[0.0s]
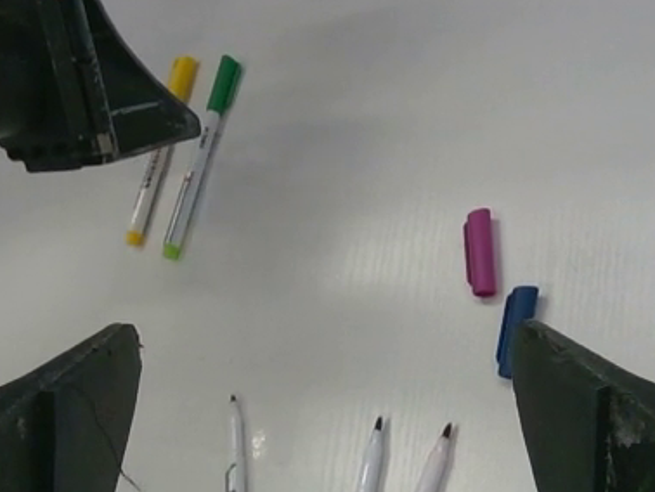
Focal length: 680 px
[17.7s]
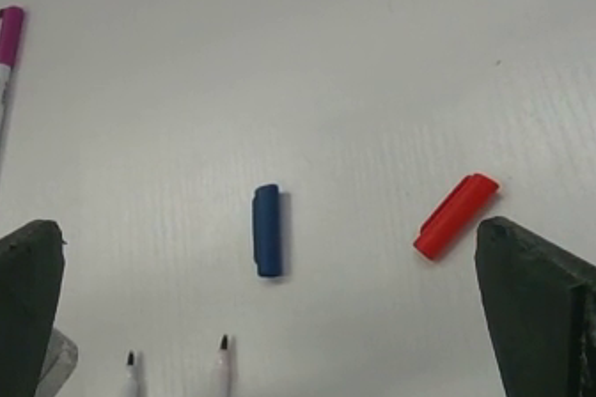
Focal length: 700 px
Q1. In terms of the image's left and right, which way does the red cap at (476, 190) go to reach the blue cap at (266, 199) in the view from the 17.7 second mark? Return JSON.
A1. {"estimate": "left"}

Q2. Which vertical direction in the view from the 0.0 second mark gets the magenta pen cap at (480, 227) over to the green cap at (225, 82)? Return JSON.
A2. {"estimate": "up"}

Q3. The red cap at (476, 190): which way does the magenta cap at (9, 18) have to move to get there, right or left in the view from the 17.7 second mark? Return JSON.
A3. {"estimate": "right"}

